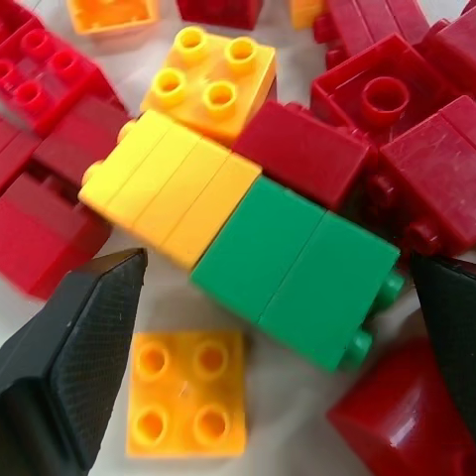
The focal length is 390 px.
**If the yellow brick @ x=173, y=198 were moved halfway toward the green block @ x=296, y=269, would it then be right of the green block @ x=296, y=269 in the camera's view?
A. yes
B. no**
B.

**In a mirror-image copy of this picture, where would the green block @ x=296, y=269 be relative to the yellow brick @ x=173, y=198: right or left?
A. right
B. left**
B.

